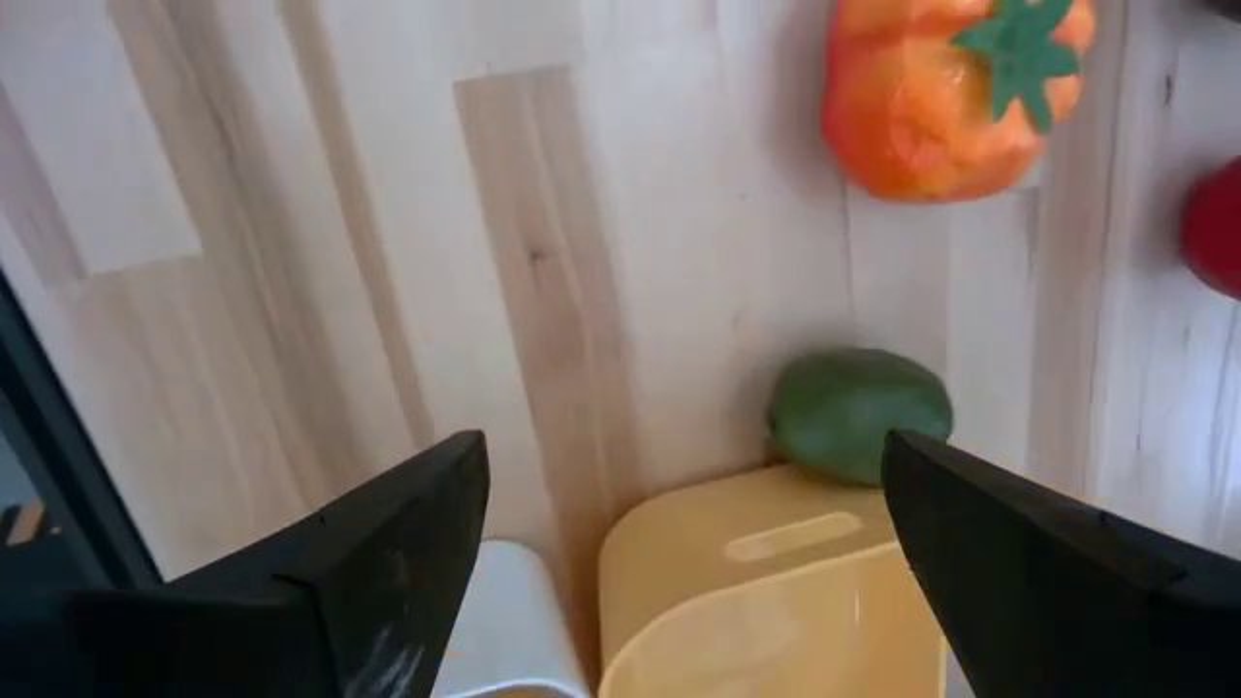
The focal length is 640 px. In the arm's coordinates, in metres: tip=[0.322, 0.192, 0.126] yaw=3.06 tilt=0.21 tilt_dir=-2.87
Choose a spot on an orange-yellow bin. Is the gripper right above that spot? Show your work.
Orange-yellow bin: pixel (772, 633)
Where the gripper would land: (589, 305)
Error right in the picture ≈ 0.082 m
Error up in the picture ≈ -0.159 m
Picture right, in the arm's axes = (cos(yaw), sin(yaw)) = (cos(3.06), sin(3.06)) = (-0.997, 0.082)
Picture up, in the arm's axes = (-sin(yaw), cos(yaw)) = (-0.082, -0.997)
Move = error right × picture right + error up × picture up = 0.082 × (-0.997, 0.082) + (-0.159) × (-0.082, -0.997) = (-0.069, 0.165) m
New position = tip + move = (0.322, 0.192) + (-0.069, 0.165) = (0.253, 0.357) m
Length of the move = √((-0.069)² + 0.165²) = 0.179 m
Lined up (within 0.02 m)? 0.179 ≥ 0.02, so no
